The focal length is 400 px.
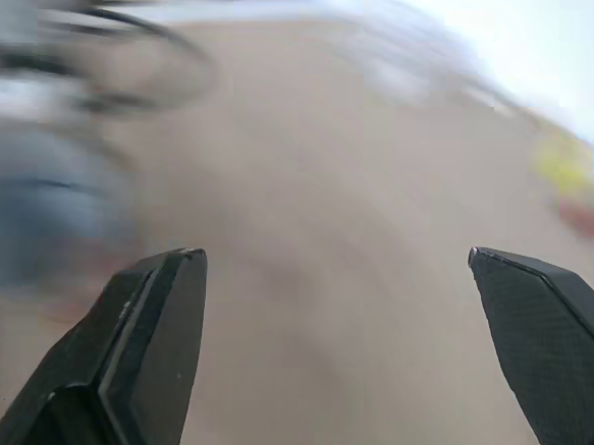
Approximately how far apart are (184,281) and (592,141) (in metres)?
0.65

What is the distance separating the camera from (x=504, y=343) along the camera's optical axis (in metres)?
0.09

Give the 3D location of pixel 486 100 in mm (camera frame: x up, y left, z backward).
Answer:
(187, -290, -601)

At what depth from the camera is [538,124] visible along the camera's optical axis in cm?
57.6

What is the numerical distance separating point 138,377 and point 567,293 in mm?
73

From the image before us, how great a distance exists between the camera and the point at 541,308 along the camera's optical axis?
74 mm

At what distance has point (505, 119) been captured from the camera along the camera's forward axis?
22.42 inches

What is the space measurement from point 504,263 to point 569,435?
35 mm

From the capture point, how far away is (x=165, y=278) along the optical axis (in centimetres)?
7.4

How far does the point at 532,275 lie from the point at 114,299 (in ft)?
0.26

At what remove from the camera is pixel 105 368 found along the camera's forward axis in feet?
0.18

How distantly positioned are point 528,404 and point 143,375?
0.07 meters

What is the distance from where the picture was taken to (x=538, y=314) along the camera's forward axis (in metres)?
0.07

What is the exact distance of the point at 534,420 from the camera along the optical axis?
75 millimetres

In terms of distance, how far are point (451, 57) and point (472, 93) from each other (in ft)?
0.20

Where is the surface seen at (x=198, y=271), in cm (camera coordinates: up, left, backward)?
(-1.1, 2.3, -9.3)

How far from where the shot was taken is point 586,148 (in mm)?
536

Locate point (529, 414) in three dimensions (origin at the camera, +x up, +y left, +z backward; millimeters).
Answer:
(-38, -46, -77)
